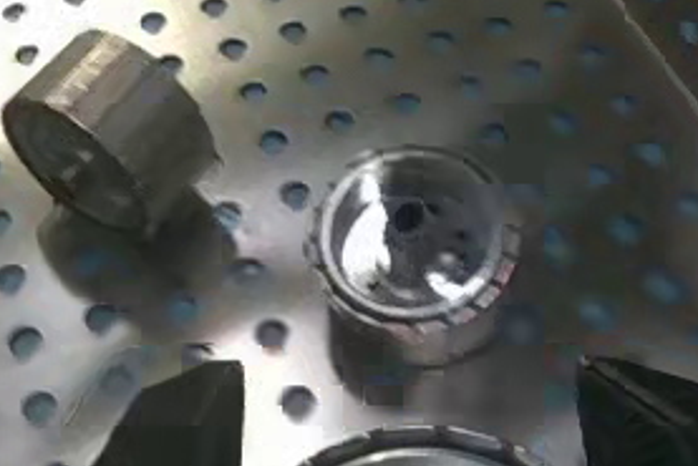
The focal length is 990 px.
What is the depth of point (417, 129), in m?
0.217
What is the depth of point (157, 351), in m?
0.190
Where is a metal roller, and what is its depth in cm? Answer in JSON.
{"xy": [104, 127], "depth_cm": 17.6}
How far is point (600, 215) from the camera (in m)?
0.203
